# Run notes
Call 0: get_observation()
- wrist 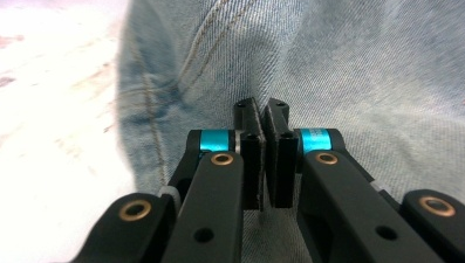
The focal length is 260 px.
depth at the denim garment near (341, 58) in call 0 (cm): 14.2
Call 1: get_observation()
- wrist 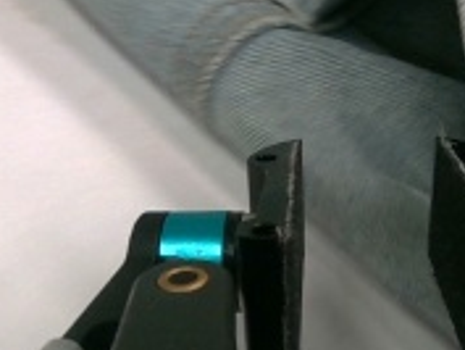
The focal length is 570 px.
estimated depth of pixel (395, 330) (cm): 10.4
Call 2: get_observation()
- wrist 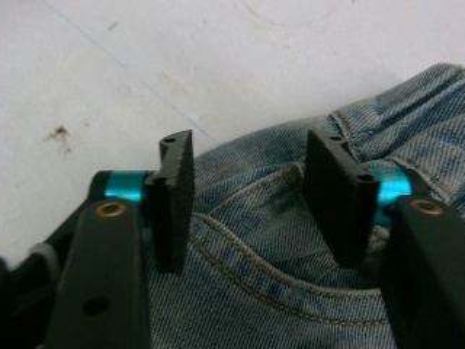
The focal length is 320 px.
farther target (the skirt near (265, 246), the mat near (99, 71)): mat
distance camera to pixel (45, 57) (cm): 14.0
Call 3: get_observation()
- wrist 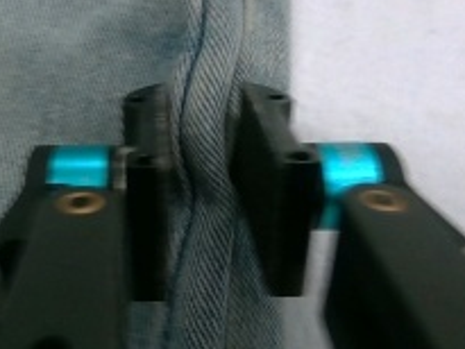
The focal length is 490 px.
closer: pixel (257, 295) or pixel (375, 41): pixel (257, 295)
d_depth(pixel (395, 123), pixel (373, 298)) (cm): 5.5
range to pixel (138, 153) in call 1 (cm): 13.4
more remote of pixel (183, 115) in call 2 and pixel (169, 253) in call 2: pixel (183, 115) in call 2
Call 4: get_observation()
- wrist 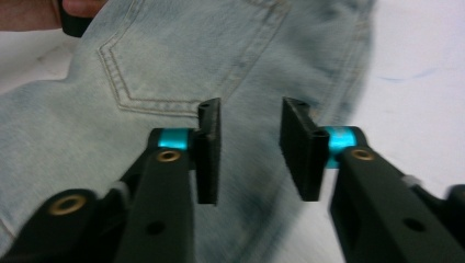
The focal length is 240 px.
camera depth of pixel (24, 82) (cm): 21.8
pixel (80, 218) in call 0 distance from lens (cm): 10.9
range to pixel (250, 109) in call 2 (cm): 13.1
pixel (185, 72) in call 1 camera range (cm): 14.0
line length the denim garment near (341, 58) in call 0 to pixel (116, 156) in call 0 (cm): 12.9
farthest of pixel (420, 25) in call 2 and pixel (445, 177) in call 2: pixel (420, 25) in call 2
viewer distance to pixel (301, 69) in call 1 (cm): 13.7
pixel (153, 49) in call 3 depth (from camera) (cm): 11.4
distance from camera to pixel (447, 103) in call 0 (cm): 13.6
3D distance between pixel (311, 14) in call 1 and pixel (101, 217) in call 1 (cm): 7.8
